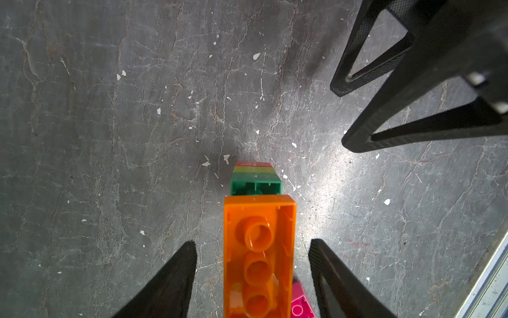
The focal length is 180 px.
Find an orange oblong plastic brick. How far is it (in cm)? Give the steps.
Pixel: (260, 217)
Edge pixels: (224, 256), (293, 256)
Span in pixels = 293 - 224 = 69 px
Actual span ~ 3.2 cm
Depth = focal length * actual span / span in pixels = 180 * 3.2 / 69 = 8.3 cm
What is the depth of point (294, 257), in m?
0.22
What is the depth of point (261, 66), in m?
0.20
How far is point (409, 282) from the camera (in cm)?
23.2
